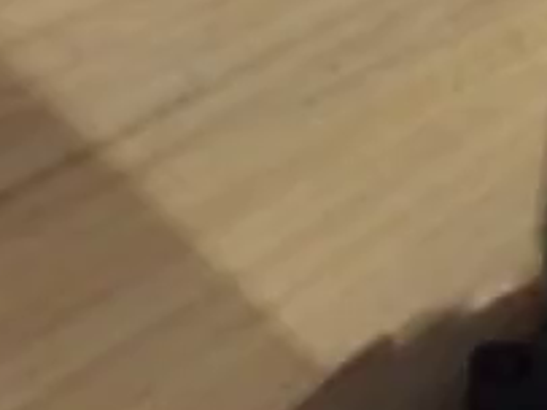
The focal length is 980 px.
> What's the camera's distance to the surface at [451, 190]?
Looks like 16.4 centimeters.
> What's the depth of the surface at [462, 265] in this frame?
About 16.8 centimeters from the camera.
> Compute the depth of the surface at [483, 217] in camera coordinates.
About 17.0 centimeters from the camera.
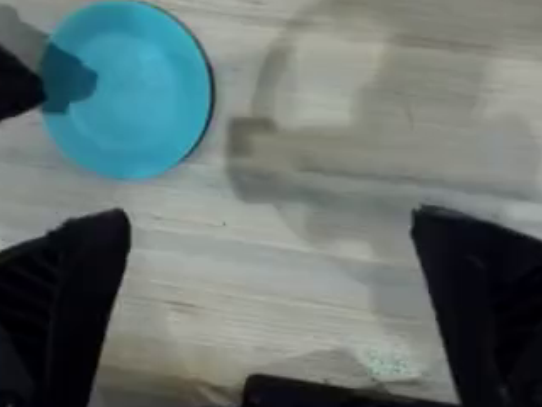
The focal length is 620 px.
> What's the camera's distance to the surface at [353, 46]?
Looks like 38.7 centimeters.
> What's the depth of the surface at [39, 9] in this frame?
About 39.6 centimeters from the camera.
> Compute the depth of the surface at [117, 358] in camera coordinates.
About 45.9 centimeters from the camera.
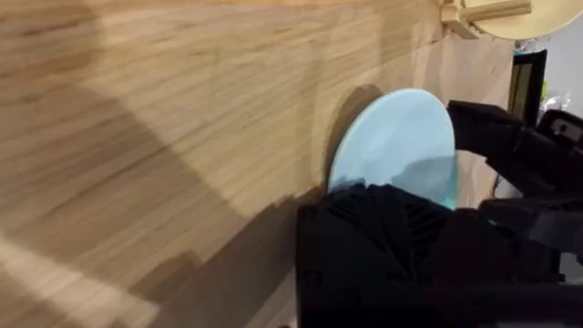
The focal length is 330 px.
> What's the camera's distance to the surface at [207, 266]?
Looks like 13.0 centimeters.
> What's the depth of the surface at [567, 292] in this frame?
About 10.5 centimeters from the camera.
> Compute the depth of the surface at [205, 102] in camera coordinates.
About 11.9 centimeters from the camera.
